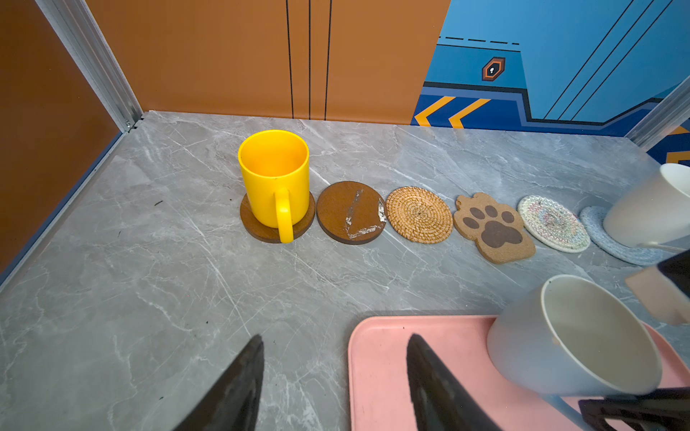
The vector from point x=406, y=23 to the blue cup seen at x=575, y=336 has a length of 48.0 cm.
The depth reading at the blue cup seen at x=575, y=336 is 23.4 cm.
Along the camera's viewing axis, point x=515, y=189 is 44.5 cm out.
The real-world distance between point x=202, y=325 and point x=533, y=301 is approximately 32.9 cm.
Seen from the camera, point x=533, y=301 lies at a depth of 21.3 cm.
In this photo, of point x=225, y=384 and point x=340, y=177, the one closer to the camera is point x=225, y=384.
